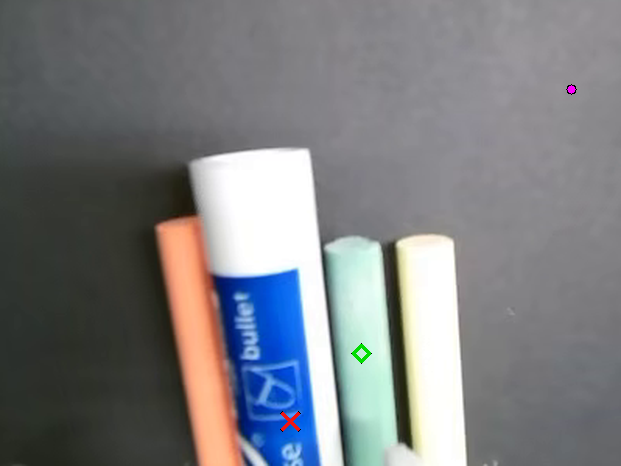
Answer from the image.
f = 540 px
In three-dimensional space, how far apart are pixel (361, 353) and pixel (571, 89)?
5.4 centimeters
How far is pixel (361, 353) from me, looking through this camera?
8.9 centimeters
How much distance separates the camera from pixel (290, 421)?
8.4 centimeters
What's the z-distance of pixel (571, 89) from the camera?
8.3 centimeters
